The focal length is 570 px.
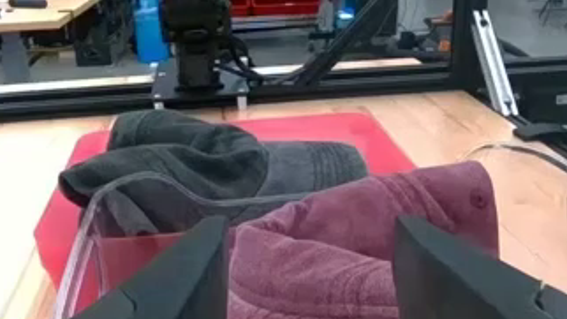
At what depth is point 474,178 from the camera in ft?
0.968

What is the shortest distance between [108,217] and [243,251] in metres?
0.137

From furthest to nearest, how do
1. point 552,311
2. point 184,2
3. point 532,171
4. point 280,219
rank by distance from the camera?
point 184,2, point 532,171, point 280,219, point 552,311

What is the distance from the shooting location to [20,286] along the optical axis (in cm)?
40.5

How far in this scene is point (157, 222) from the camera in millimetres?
344

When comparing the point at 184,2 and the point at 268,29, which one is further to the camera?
the point at 268,29

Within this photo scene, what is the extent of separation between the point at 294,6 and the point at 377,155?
3838 millimetres

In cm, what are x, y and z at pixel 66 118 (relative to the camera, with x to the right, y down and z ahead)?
(-28.4, -5.3, 73.0)

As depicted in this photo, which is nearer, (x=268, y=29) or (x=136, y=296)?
(x=136, y=296)

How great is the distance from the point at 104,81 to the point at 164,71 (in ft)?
0.303

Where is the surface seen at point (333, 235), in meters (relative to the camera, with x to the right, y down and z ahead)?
(0.024, 0.037, 0.284)

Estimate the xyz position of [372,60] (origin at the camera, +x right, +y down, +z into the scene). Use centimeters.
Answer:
(13.7, -15.3, 88.5)

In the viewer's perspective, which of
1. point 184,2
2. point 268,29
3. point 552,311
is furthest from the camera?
point 268,29

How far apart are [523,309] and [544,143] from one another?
2.001 feet

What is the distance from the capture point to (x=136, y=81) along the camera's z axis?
0.811 meters

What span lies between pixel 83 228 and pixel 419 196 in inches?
7.72

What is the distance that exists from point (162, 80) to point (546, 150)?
48.7 centimetres

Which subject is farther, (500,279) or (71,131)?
(71,131)

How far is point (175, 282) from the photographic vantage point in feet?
0.252

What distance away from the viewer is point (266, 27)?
13.578ft

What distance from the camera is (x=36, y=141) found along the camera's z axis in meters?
0.662

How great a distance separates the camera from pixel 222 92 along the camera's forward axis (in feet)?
2.468

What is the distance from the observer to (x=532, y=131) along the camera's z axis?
0.643 metres
